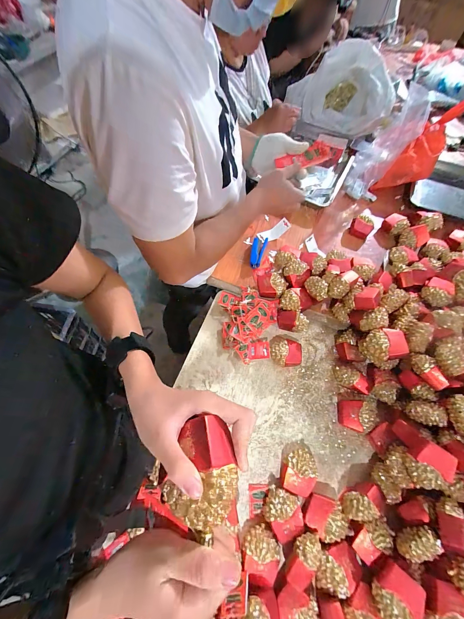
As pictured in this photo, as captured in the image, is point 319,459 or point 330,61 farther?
point 330,61

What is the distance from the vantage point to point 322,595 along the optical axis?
0.458 metres

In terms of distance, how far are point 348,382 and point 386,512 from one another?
0.256 m

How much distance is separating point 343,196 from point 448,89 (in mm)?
1097

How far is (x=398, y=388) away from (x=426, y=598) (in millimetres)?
359

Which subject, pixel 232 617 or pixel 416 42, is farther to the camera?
pixel 416 42

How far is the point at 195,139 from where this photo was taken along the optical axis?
1.138 ft

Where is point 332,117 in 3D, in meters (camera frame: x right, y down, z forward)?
(0.446, -0.850, 1.098)

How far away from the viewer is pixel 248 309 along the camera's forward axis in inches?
27.17

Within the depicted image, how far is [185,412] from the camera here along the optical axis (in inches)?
9.07

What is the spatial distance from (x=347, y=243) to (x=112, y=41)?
0.823 meters

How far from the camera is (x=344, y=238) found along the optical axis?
2.879 feet

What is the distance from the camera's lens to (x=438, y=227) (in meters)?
0.868

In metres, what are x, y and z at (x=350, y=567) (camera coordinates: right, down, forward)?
(0.225, 0.487, 0.468)

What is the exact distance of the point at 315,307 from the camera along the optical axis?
70.6 centimetres

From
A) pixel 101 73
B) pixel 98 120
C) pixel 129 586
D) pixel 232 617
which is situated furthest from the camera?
pixel 232 617

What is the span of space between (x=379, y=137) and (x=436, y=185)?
370 mm

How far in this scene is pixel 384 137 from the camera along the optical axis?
86.5 centimetres

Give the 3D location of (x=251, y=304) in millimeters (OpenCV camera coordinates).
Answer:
(54, -14, 691)

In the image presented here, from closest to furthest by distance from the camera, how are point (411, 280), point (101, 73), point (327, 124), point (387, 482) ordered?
1. point (101, 73)
2. point (387, 482)
3. point (411, 280)
4. point (327, 124)

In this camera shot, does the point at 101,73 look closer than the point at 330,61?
Yes

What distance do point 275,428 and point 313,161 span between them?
629 mm

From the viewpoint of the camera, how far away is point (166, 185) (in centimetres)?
31.7
